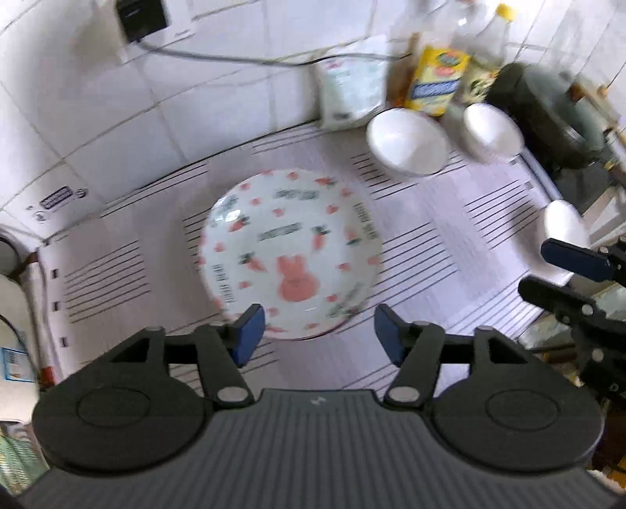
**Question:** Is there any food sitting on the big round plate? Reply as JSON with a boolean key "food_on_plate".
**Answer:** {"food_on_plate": false}

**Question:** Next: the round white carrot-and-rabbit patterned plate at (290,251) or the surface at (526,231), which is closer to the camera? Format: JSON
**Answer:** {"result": "round white carrot-and-rabbit patterned plate at (290,251)"}

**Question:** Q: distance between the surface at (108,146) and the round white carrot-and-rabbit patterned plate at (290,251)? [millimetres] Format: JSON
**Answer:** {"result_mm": 288}

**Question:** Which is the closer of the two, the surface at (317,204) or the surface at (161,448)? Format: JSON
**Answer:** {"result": "surface at (161,448)"}

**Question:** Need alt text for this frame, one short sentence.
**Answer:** A robot gripper's view of a patterned plate on a striped mat, with white bowls and bottles near a tiled wall.

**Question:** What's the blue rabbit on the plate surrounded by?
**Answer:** The rabbit is actually pinkish-red, and it's surrounded by small carrots, hearts and lettering.

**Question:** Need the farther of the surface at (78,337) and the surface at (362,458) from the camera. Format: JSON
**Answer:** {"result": "surface at (78,337)"}

